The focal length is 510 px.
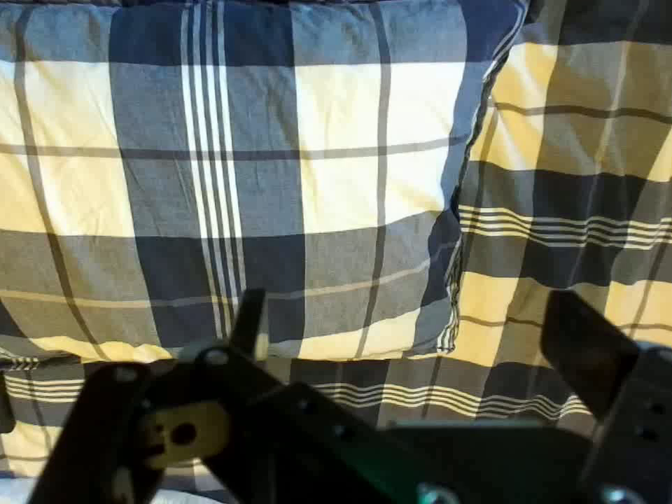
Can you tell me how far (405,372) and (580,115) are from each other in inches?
17.03

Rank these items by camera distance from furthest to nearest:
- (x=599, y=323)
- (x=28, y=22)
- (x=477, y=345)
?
(x=477, y=345) → (x=28, y=22) → (x=599, y=323)

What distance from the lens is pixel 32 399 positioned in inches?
30.21

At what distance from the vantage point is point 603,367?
13.2 centimetres

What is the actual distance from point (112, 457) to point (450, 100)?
1.482 ft

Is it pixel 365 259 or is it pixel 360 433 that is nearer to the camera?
pixel 360 433

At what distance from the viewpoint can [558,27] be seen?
1.855 feet

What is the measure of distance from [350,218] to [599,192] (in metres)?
0.353

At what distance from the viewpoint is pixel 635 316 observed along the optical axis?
2.492ft

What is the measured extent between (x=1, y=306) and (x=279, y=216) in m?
0.307

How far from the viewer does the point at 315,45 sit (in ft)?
1.406

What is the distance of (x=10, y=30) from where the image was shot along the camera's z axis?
0.409 m

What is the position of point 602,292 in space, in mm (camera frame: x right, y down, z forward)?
(368, 57, 737)

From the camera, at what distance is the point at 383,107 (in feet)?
1.490

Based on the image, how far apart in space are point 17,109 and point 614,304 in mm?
761

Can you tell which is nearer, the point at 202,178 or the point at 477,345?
the point at 202,178

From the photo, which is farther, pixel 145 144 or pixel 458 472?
pixel 145 144

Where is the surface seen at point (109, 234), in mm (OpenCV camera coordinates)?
(-208, -16, 460)

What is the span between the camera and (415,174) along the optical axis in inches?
19.73

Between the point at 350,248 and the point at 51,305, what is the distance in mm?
306

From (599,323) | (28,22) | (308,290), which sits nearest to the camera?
(599,323)

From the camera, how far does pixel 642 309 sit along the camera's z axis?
0.754m

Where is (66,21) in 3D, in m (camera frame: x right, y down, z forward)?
(-0.222, -0.191, 0.412)
